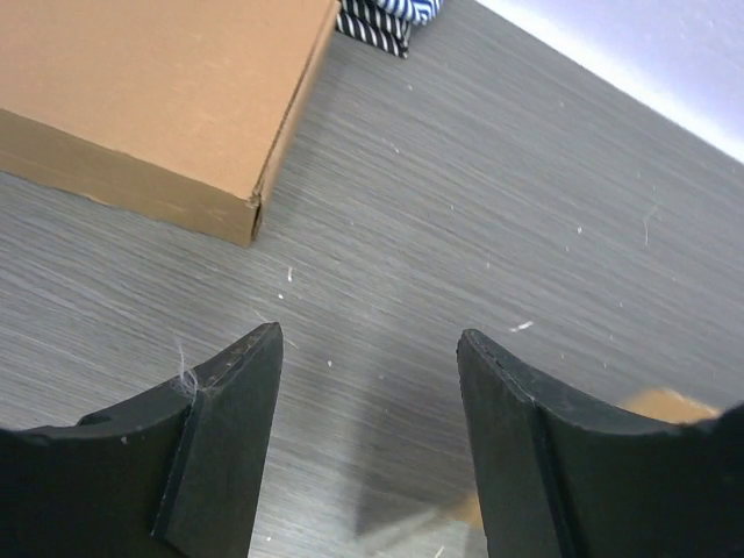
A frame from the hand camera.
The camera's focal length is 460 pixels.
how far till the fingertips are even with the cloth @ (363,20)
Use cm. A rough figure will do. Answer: 34
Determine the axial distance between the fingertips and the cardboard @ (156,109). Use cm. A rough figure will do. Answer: 15
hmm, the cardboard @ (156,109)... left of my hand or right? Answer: left
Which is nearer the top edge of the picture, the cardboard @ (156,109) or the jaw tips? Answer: the cardboard @ (156,109)
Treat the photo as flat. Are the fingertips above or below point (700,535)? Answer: above
